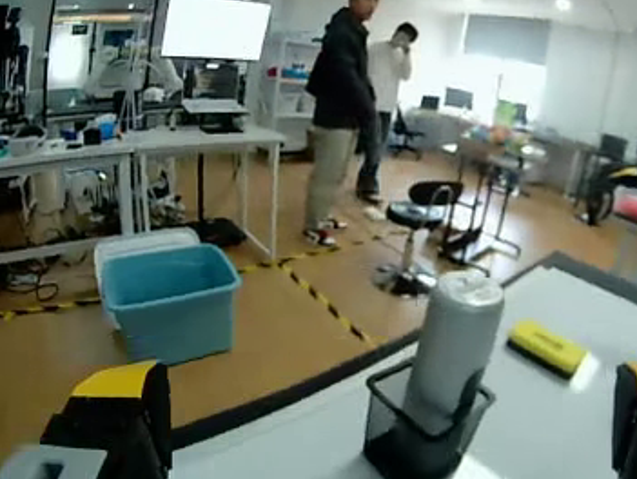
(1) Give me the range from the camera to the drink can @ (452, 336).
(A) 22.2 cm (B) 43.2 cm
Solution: (A) 22.2 cm
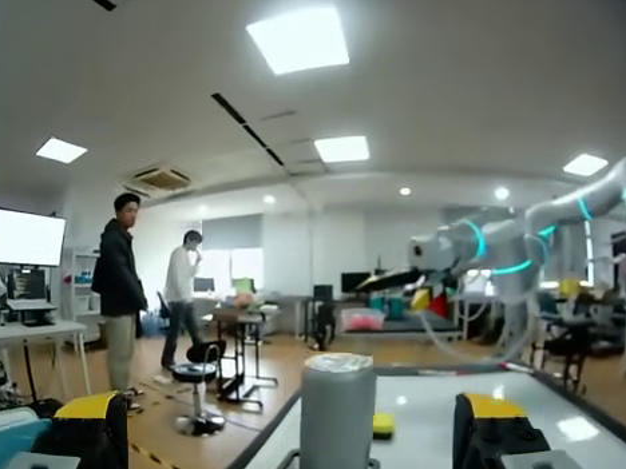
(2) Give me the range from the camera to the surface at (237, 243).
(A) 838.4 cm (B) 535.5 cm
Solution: (B) 535.5 cm
